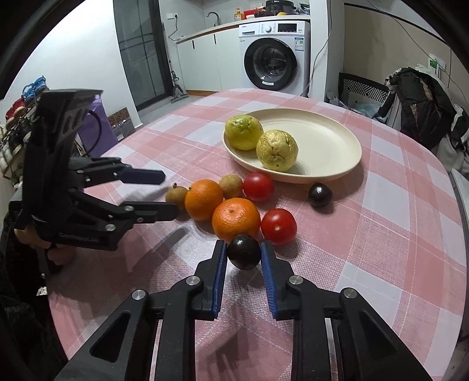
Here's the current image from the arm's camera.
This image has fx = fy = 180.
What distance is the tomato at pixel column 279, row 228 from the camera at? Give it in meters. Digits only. 0.128
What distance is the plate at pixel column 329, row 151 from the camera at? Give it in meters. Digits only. 0.226
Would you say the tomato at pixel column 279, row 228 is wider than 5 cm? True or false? False
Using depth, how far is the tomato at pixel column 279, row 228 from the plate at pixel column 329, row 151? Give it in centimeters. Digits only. 16.5
